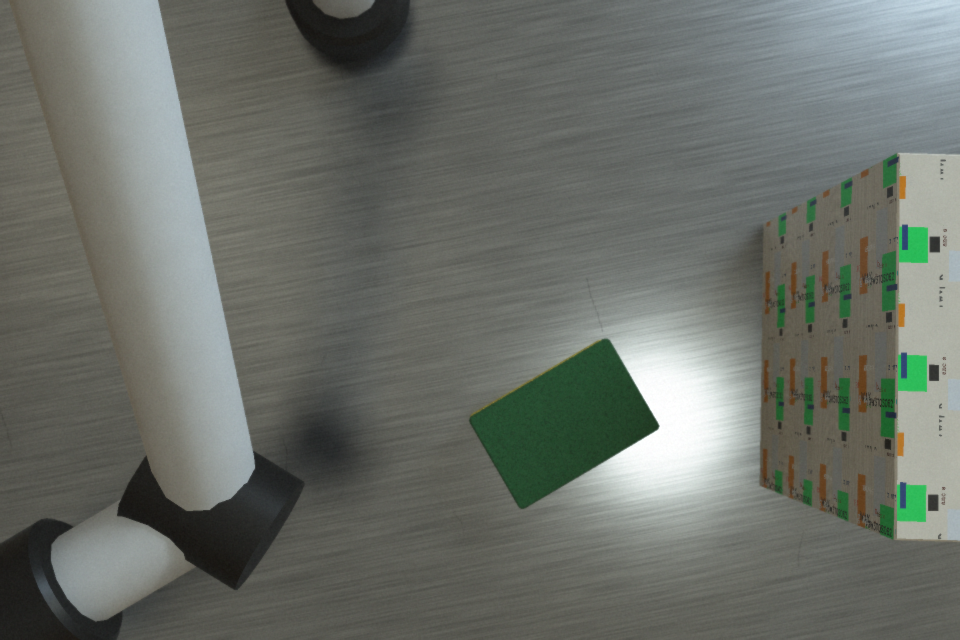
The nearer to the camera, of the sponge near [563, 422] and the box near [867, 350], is the box.
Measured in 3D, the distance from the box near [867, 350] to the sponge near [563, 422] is 0.193m.
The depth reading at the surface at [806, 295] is 0.563m.
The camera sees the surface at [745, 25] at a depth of 0.662m.
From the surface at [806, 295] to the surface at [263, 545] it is 0.310m.
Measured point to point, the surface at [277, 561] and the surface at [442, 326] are 0.177m apart.
